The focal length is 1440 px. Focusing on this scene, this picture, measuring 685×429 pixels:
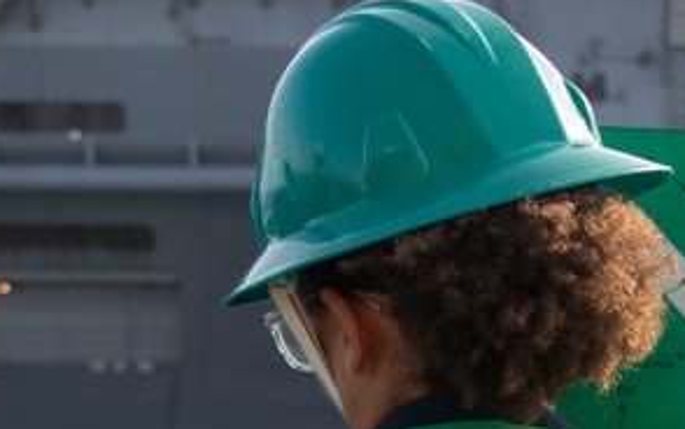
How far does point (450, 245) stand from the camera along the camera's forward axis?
1339mm

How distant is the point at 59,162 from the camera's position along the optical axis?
12.5m

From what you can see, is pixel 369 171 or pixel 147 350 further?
pixel 147 350

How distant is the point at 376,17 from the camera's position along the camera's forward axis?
1.51m

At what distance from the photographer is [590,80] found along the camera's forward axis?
12.7 meters

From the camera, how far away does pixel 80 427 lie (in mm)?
12564

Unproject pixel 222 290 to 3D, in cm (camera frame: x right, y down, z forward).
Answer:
(-104, 66, 1242)

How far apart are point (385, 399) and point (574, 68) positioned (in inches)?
465

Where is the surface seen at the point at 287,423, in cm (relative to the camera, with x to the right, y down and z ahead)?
(-48, 182, 1247)

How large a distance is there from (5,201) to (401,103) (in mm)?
11324

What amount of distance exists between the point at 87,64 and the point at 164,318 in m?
2.32

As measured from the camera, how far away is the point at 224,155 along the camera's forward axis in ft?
40.9

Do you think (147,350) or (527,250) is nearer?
(527,250)

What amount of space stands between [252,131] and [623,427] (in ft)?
34.7

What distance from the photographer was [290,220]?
152cm

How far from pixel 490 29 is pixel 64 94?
11.3 m

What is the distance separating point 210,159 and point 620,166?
11.1 meters

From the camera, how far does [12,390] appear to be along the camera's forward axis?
12513 millimetres

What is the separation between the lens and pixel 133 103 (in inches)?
490

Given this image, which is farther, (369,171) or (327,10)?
(327,10)

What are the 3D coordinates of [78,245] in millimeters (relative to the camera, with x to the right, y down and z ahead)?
(-2311, 275, 12529)
